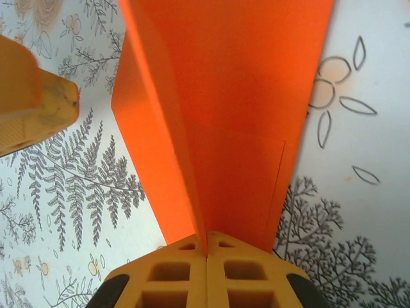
1. How far back from the lens is the paper plane at (237, 96)?
Approx. 9.1 cm.
2. From the camera's point of view, is the point at (389, 144) or the point at (150, 243) farther away?
The point at (150, 243).
3. Need depth of the point at (372, 140) from the camera.
Approx. 7.0 cm.
4. camera distance: the point at (149, 126) less than the point at (380, 81)?
No.
5. From the camera's point of view, is the point at (221, 200) more than 15 cm away?
No.
6. Need depth of the point at (173, 225) from the camera.
Approx. 10.9 cm.
7. Distance from the paper plane at (237, 96) to the point at (173, 225)?
Approx. 6.0 cm.
